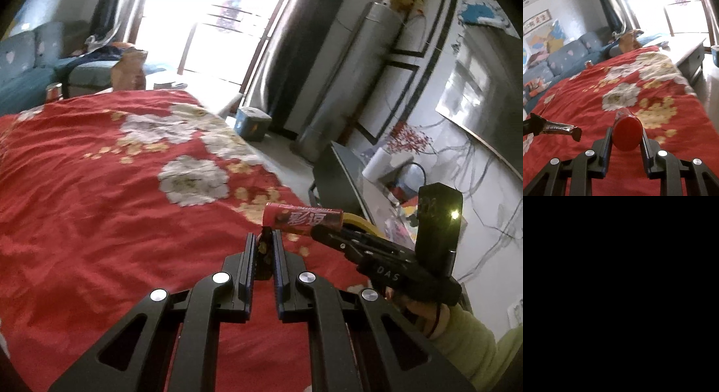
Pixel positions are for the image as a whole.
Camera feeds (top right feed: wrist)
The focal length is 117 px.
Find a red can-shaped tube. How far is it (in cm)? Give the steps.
Pixel: (627, 136)
Opposite edges: (612, 126), (642, 136)
Apparent size = √((642 - 612)² + (136 - 126)²) = 32 px
True size ≈ 2.7 cm
Depth = focal length · true size / apparent size = 117 · 2.7 / 32 = 9.9 cm
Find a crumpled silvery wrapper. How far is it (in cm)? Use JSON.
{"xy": [559, 128], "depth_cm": 13.4}
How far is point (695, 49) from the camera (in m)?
0.823
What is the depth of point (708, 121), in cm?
15.7
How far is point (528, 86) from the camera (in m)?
1.617
